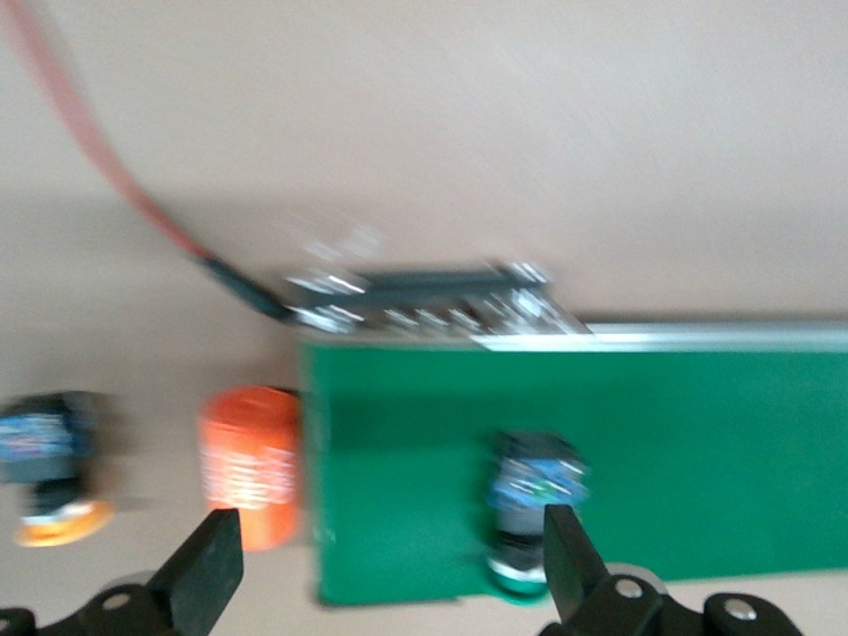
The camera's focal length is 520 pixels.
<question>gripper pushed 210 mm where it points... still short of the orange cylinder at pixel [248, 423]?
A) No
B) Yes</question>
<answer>A</answer>
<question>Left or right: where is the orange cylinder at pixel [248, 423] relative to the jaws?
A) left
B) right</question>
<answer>A</answer>
